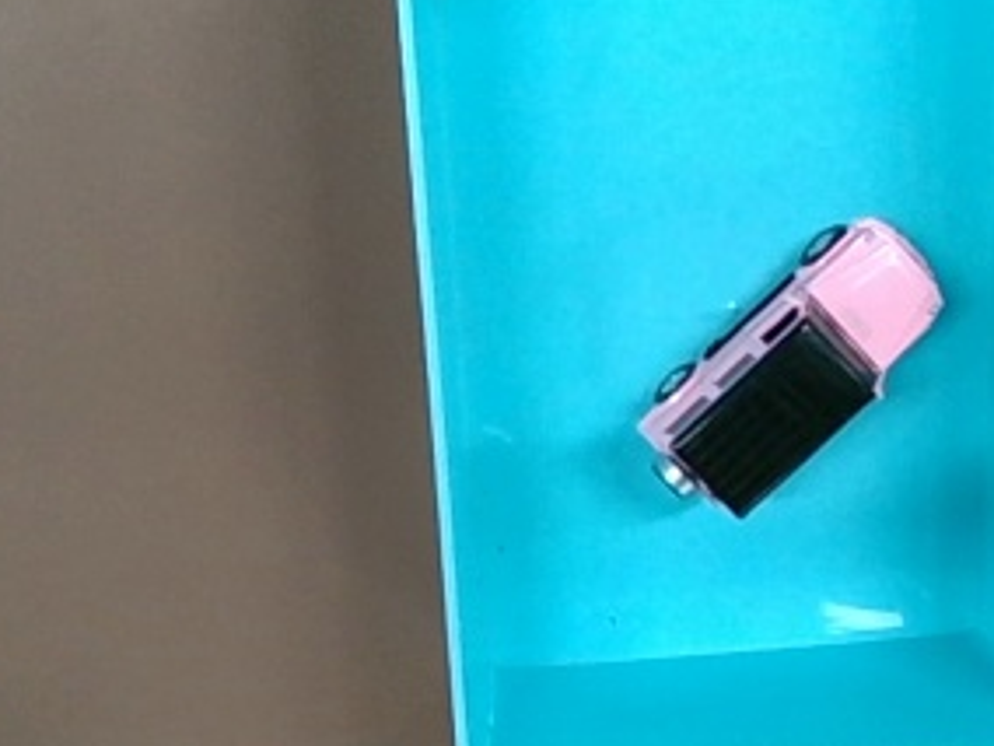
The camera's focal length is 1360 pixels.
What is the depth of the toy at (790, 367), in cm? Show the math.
True size ≈ 6.0 cm
Endpoints: (742, 315), (845, 425)
Size in pixels = sqrt((845 - 742)^2 + (425 - 315)^2) = 151 px
Distance = focal length * true size / size in pixels = 1360 * 6.0 / 151 = 54.0 cm
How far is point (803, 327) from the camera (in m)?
0.504
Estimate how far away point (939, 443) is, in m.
0.565
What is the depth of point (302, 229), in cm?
53.3
